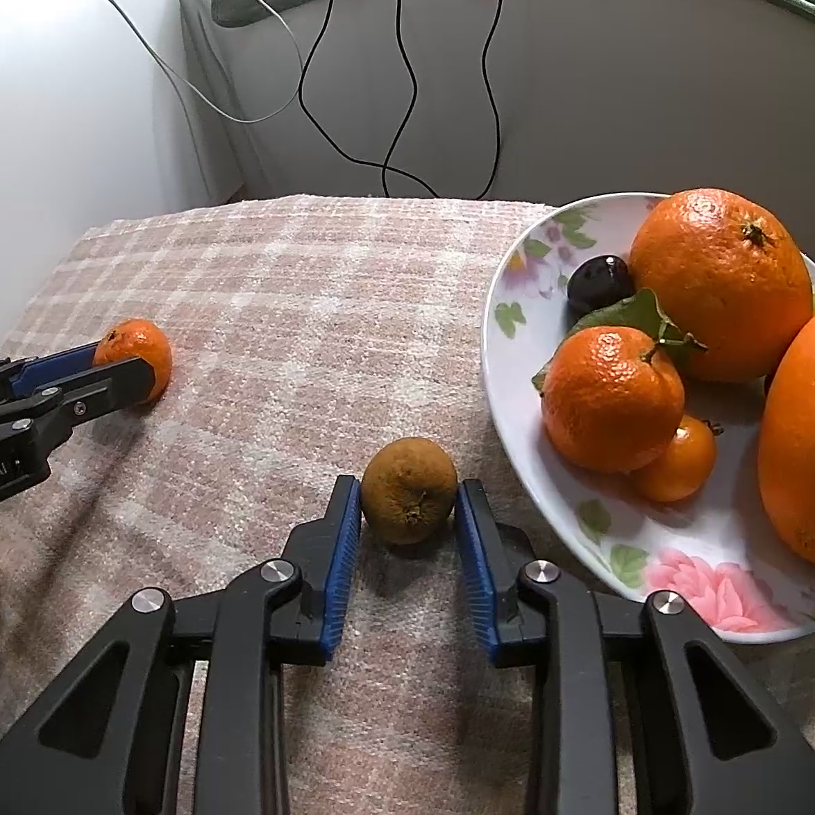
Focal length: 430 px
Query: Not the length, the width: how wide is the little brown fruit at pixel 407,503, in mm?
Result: 26 millimetres
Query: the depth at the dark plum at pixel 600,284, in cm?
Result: 13.0 centimetres
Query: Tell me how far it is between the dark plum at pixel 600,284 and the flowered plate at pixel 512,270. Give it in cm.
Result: 3.1 centimetres
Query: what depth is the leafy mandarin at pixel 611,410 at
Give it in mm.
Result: 86 millimetres
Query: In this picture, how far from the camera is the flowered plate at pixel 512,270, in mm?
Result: 138 millimetres
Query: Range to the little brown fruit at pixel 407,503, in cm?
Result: 11.0 centimetres
